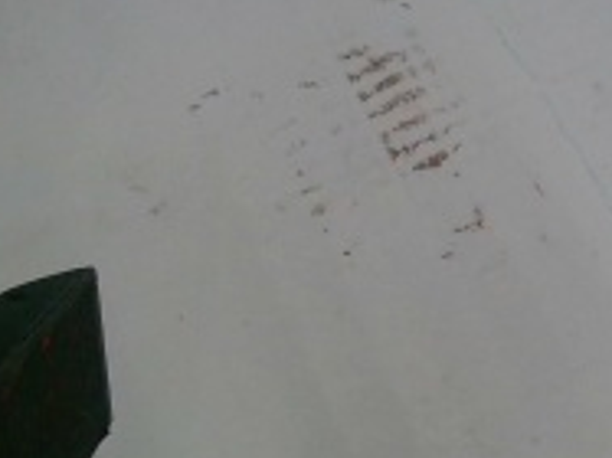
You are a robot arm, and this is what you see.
A straight line from the surface at (436, 24) to the white sheet located at (312, 358) would be 17 centimetres long.
In this image, the depth of the surface at (86, 433) is roughly 9 centimetres.
The segment joining the surface at (171, 83) and the surface at (162, 217) has a length of 7 centimetres.
Depth comparison of the white sheet located at (312, 358) and the surface at (171, 83): the farther is the surface at (171, 83).
The estimated depth of the surface at (436, 168) from the camera is 31 centimetres.
The picture puts the surface at (603, 260) at a depth of 29 centimetres.
